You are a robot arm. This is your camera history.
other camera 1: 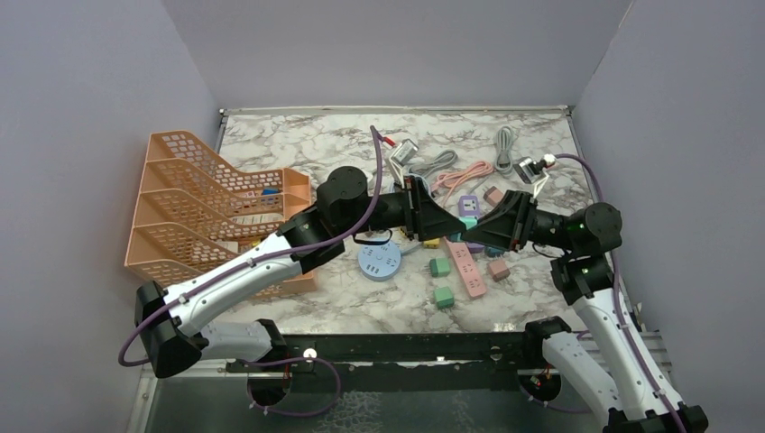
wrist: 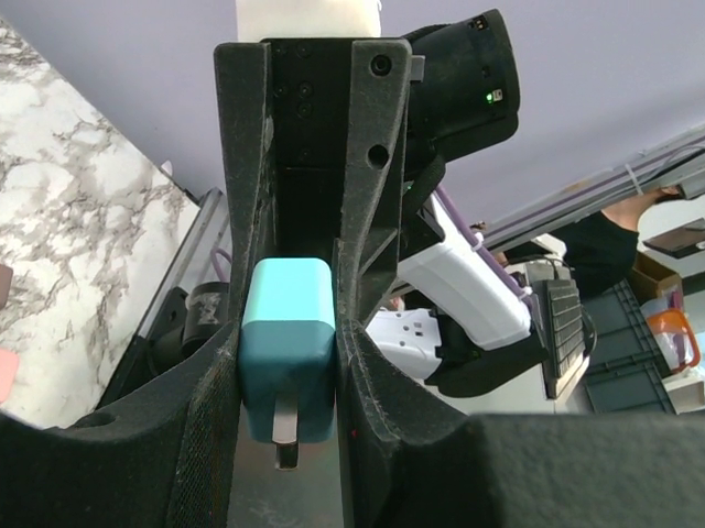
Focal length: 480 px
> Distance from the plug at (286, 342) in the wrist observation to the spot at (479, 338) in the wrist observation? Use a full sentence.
The distance of the spot at (479, 338) in the wrist observation from the plug at (286, 342) in the wrist observation is about 367mm.
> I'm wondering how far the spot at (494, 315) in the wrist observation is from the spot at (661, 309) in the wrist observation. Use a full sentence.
The vector from the spot at (661, 309) in the wrist observation to the spot at (494, 315) in the wrist observation has a length of 2487mm.
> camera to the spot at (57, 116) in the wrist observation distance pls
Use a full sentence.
From the look of it, the spot at (57, 116) in the wrist observation is 546mm from the camera.
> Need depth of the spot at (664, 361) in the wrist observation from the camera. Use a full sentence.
The camera's distance to the spot at (664, 361) in the wrist observation comes out to 2243mm.
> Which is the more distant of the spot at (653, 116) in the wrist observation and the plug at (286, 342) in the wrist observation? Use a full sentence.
Seen from the camera, of the spot at (653, 116) in the wrist observation and the plug at (286, 342) in the wrist observation the further one is the spot at (653, 116) in the wrist observation.
